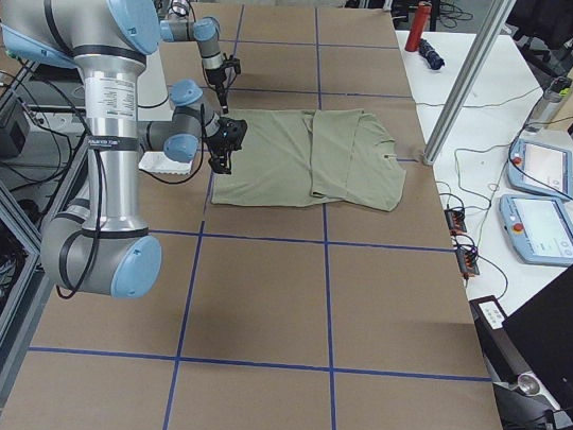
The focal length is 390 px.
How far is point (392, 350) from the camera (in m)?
1.037
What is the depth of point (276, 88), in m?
1.715
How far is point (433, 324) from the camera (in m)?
1.078
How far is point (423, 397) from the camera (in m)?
0.964
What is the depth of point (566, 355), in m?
0.857
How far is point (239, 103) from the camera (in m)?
1.648
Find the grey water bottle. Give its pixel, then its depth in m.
(557, 91), 1.572 m
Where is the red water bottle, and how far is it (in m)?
(419, 26), 1.972 m
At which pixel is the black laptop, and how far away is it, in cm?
(553, 330), 87.2 cm
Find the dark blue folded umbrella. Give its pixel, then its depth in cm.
(428, 52), 201.9 cm
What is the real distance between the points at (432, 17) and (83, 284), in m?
2.089
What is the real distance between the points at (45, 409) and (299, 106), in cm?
138.8
